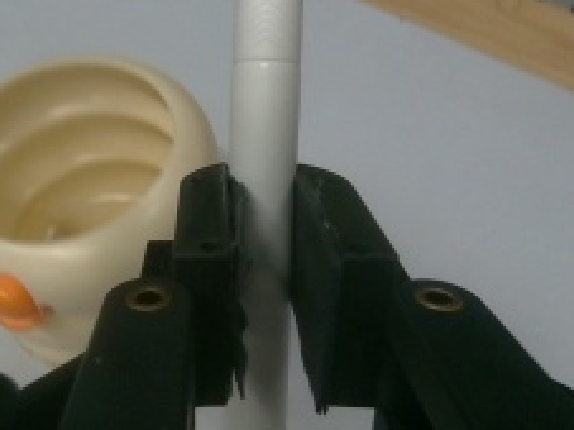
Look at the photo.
- Measure the holder at [56, 190] to point [256, 122], straight line. Report lengths in cm. Reply in plain English.
- The straight-line distance between the holder at [56, 190] and point [256, 122] is 17.7 centimetres.
- What's farther from the viewpoint: the holder at [56, 190] or the white pen at [266, 120]? Reply in plain English.
- Of the holder at [56, 190] and the white pen at [266, 120], the one with the larger depth is the holder.
- Does the camera see point [276, 226] from a shorter distance than point [8, 29]? Yes or no?
- yes
- Find out if point [256, 122] is farther than 7 centimetres from the camera
Yes or no?
- yes
- What is the distance between point [360, 426] and the white pen at [266, 120], measured point to point (cm)? Reply in plain English.
- The direct distance between point [360, 426] and the white pen at [266, 120] works out to 17.2 centimetres.
- Depth of point [206, 307] from the viewer (cm)? Reply in plain English.
- The depth of point [206, 307] is 7.5 centimetres.
- Quick one: point [360, 426] or point [274, 213], which is farther out from the camera? Reply in plain English.
- Between point [360, 426] and point [274, 213], the one that lies farther from the camera is point [360, 426].
- From this vantage point, how far off is point [208, 327] (cm)? Reply in plain English.
- From where the picture was taken, point [208, 327] is about 7.6 centimetres away.
